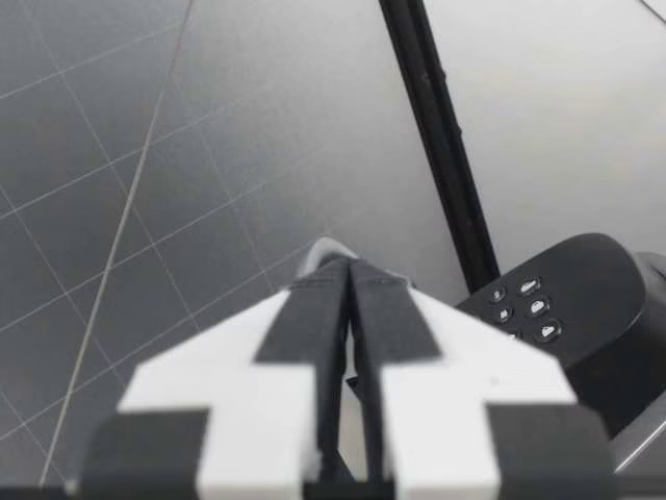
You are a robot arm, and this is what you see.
> The spot at x=287, y=166 — depth? Tell me briefly.
Around 0.398 metres.
> Depth comparison between the spot at x=501, y=115 and the spot at x=267, y=53: which is farther? Tell me briefly.
That would be the spot at x=501, y=115.
> Give me the depth of the spot at x=228, y=69. Tell me briefly.
The camera is 0.368 metres from the spot at x=228, y=69.
> Can you tell how far the spot at x=56, y=335 is from the camera? Tell me briefly.
Approximately 0.333 metres.
> How far away from the viewer does the spot at x=461, y=275 sit? Tell me briefly.
The camera is 0.498 metres from the spot at x=461, y=275.
> How far is the spot at x=56, y=335 away from the spot at x=287, y=166? Tell me briefly.
About 0.158 metres, straight-line.
> What's the depth of the spot at x=209, y=344 in this frame? Tell me briefly.
Roughly 0.076 metres.
